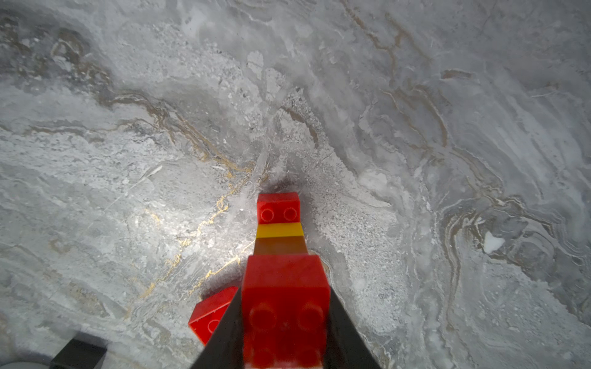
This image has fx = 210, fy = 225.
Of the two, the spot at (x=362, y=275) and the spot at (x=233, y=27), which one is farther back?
spot at (x=362, y=275)

